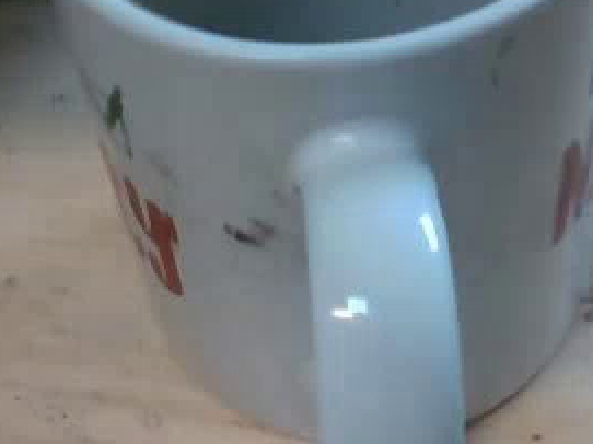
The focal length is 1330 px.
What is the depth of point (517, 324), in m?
0.218
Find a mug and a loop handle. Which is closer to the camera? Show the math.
Mug: at (239, 152), depth ≈ 17.6 cm
Loop handle: at (381, 392), depth ≈ 15.6 cm
Depths: 15.6 < 17.6
Closer to the camera: loop handle
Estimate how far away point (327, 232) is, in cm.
16.2
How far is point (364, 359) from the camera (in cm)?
15.6
